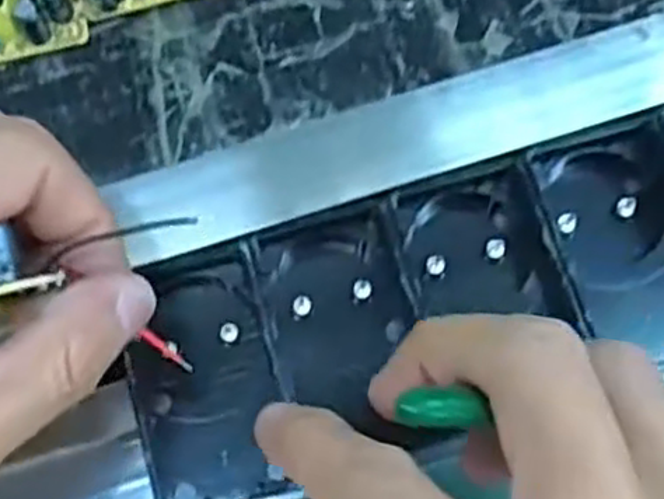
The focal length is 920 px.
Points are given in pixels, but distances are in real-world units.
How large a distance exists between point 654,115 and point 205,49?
168 mm

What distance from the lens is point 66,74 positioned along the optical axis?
35.8 cm

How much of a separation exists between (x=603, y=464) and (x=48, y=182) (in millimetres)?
130

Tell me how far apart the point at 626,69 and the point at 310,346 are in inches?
5.26

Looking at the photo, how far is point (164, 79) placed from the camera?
0.356 m

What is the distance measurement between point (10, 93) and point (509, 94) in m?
0.191

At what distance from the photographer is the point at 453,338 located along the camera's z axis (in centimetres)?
21.2

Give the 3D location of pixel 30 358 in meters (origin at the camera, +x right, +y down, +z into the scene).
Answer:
(-0.066, 0.024, 0.197)

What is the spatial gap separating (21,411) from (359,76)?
20.5 cm

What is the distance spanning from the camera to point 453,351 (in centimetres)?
21.1

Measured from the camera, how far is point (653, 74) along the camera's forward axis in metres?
0.299

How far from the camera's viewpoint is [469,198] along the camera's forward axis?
0.294m

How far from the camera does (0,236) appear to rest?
205 millimetres

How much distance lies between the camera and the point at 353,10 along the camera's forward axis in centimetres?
36.4

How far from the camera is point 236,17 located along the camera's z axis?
0.363 m

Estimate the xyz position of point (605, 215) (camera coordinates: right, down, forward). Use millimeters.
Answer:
(85, -11, 298)

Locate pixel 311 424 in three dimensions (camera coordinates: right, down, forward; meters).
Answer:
(-0.005, 0.041, 0.216)

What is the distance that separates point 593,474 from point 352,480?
0.048 m
